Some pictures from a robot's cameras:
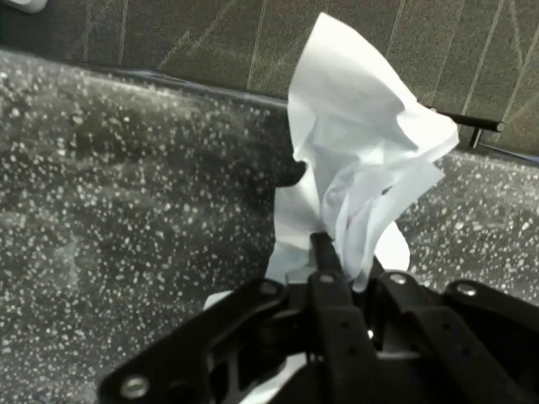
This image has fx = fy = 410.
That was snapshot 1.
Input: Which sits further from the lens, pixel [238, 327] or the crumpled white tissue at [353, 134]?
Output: crumpled white tissue at [353, 134]
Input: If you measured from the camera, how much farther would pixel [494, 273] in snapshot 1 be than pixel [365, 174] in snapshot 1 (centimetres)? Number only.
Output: 5.2
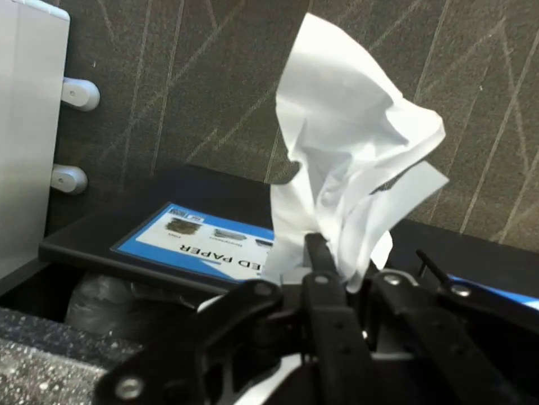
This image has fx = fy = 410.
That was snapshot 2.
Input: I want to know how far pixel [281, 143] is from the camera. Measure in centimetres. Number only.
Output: 106.8
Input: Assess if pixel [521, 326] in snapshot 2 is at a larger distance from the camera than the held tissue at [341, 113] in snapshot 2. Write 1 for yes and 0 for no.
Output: 0
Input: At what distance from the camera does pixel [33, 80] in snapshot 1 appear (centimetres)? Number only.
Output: 16.5
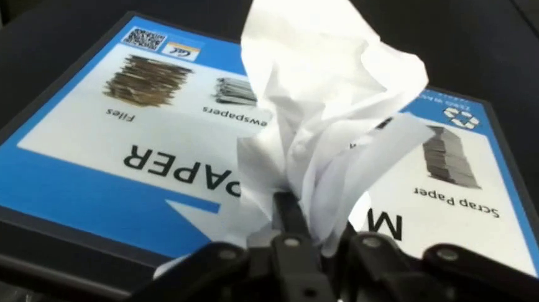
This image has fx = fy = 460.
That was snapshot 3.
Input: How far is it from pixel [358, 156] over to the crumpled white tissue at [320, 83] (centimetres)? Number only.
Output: 3.0
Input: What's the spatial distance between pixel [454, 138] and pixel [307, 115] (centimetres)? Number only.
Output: 18.8
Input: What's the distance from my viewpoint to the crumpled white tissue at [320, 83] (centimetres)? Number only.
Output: 16.2
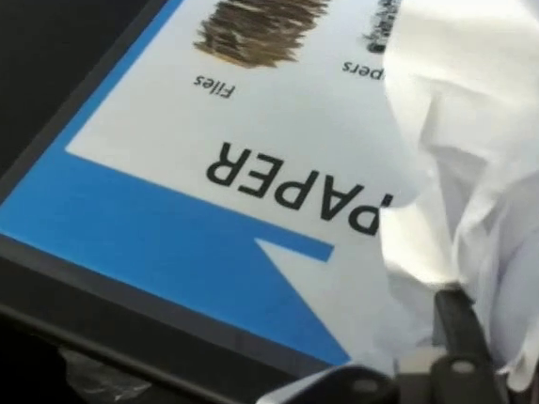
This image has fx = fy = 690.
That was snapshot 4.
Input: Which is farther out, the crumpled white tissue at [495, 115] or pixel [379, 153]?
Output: pixel [379, 153]
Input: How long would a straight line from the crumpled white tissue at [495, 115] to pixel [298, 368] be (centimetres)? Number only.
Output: 9.5
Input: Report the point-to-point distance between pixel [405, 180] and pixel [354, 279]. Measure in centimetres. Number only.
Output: 4.2
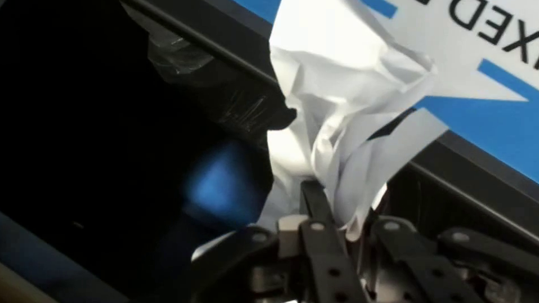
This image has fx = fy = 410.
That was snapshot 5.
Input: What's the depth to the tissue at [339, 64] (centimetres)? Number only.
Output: 16.1
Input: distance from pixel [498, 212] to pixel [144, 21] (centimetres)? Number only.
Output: 25.2
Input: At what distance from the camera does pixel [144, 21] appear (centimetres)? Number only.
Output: 29.7
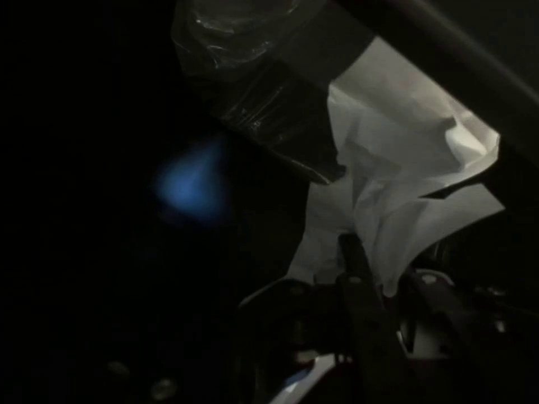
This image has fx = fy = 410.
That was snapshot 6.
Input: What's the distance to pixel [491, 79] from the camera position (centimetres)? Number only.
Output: 8.7
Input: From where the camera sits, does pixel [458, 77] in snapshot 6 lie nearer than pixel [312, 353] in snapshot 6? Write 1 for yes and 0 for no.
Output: 1
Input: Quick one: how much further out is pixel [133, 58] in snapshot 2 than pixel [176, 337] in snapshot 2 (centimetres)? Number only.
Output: 93.8
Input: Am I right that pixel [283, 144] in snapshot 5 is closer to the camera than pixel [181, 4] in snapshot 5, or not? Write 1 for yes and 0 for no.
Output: 1
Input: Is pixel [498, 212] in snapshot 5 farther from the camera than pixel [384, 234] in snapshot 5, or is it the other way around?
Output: pixel [498, 212] in snapshot 5
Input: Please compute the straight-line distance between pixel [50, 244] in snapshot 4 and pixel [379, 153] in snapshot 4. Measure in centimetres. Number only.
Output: 11.8
